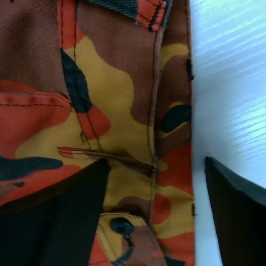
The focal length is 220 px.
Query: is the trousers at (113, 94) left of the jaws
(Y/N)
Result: Y
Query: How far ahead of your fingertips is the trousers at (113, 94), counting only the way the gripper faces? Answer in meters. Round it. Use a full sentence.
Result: In the gripper's forward direction, the gap from the tips to the trousers at (113, 94) measures 0.01 m.
